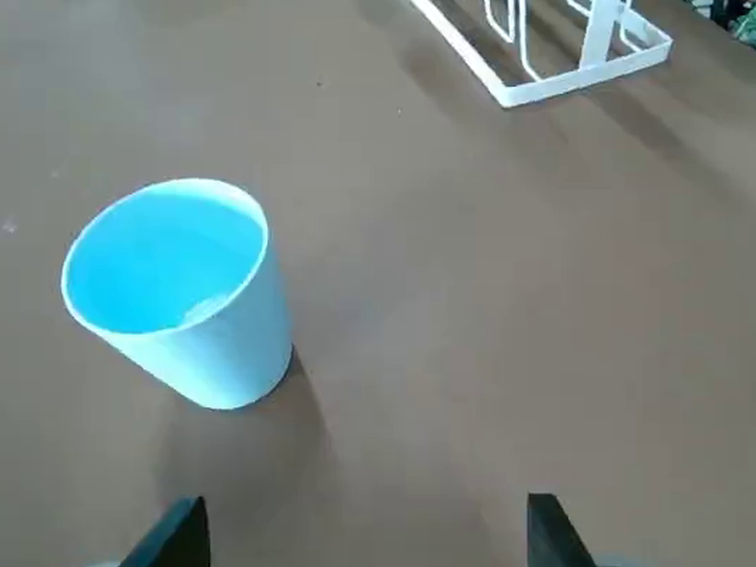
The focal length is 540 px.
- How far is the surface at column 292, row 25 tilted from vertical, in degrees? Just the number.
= 90
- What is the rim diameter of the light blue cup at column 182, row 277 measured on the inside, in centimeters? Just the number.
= 7.0
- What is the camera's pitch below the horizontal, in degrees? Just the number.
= 52
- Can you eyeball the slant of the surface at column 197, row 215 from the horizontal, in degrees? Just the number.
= 86
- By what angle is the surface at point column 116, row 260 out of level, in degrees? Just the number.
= 84
